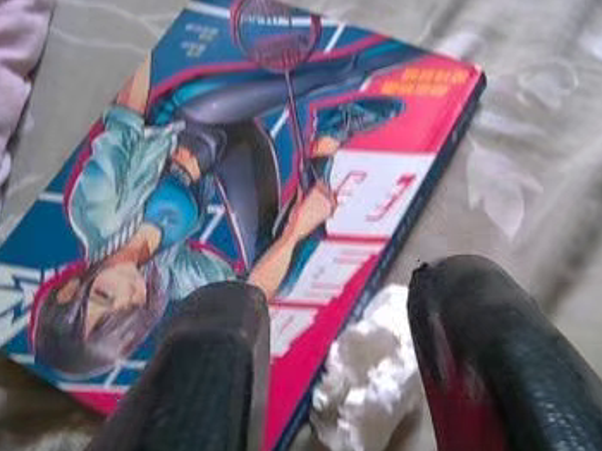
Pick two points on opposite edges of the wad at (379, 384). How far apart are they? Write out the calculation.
Actual size: about 3.6 cm
Edge pixels: (330, 348), (414, 411)
Apparent size = sqrt((414 - 330)^2 + (411 - 348)^2) = 105 px
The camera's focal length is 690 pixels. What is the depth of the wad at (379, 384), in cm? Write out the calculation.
Distance from the camera = focal length * actual size / apparent size = 690 * 3.6 / 105 = 23.7 cm
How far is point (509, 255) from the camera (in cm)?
26.3
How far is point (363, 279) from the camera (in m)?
0.25
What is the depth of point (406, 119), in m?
0.28
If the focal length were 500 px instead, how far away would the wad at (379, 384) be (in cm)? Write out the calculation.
Distance from the camera = focal length * actual size / apparent size = 500 * 3.6 / 105 = 17.1 cm
